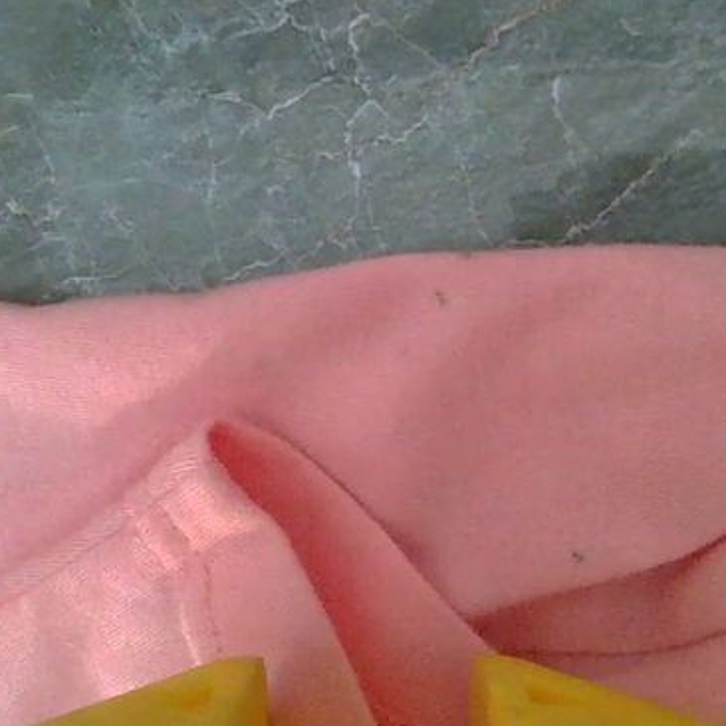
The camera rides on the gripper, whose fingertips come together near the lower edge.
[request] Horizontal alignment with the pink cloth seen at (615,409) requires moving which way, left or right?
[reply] Right, that's it.
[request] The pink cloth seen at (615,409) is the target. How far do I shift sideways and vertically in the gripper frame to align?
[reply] Move 3.1cm right and 2.9cm up.
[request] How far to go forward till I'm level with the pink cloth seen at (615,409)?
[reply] Roughly 1.8cm.
